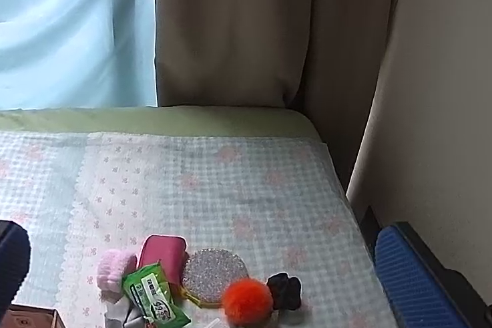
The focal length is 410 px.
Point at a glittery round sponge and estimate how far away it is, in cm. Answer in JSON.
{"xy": [208, 274], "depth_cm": 63.6}
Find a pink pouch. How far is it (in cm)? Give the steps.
Location: (163, 252)
Endpoints: (139, 255), (185, 265)
Size in the image = √((185 - 139)² + (265 - 255)²) = 47 px
True size ≈ 7.8 cm
Distance from the camera = focal length · true size / size in the image = 410 · 7.8 / 47 = 68.0 cm
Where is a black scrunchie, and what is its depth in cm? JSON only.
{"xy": [284, 291], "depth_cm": 57.5}
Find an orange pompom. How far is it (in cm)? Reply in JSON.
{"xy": [247, 299], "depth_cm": 55.1}
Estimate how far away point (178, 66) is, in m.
1.043
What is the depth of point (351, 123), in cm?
105.3
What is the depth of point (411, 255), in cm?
9.2
